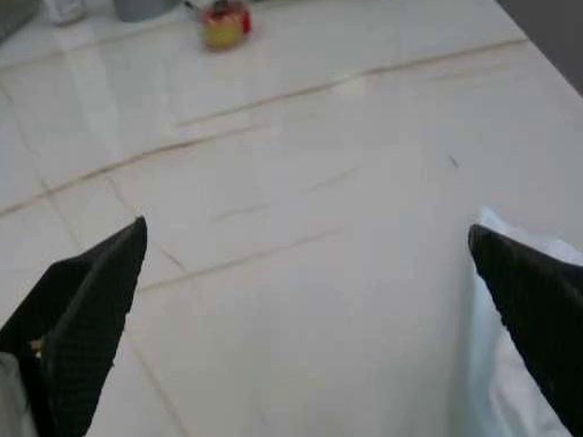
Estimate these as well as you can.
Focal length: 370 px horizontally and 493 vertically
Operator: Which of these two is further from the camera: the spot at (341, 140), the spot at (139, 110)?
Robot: Probably the spot at (139, 110).
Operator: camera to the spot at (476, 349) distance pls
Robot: It's about 190 millimeters away.
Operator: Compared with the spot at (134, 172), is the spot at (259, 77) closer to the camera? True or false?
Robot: false
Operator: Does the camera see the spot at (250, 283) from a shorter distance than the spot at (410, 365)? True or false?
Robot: false
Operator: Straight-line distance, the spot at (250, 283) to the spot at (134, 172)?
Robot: Just about 156 millimeters.
